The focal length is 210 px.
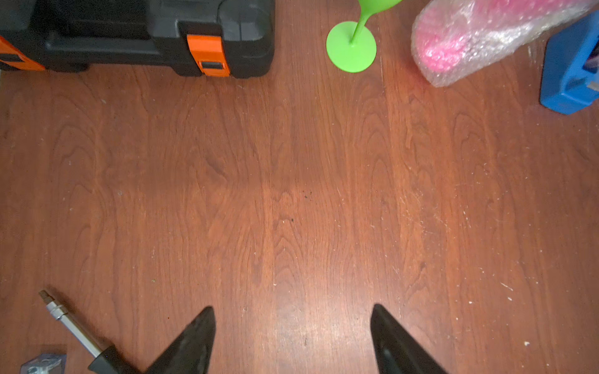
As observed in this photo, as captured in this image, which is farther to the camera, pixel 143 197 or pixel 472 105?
pixel 472 105

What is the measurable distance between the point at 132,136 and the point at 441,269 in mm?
438

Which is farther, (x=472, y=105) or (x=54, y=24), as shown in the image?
(x=472, y=105)

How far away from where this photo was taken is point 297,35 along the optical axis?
0.30 metres

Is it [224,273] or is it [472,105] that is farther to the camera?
[472,105]

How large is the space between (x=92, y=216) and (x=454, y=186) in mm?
475

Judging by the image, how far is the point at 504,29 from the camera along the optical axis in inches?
8.96

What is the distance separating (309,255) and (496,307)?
10.16 inches

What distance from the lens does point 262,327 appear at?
10.05 inches

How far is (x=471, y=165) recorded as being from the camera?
0.975 feet

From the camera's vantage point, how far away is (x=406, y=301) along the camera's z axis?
27.0cm

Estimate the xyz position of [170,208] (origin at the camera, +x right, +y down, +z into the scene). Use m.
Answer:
(-0.158, 0.021, 0.265)

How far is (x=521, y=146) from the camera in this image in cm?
30.5

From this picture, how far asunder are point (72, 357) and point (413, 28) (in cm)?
55.6

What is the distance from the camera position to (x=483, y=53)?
0.795 feet

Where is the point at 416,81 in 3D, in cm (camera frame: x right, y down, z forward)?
(17.7, -15.1, 30.8)

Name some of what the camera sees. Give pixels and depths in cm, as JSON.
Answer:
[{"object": "screwdriver", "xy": [74, 327], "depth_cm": 23.0}]

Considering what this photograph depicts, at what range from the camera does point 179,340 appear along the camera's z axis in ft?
0.24
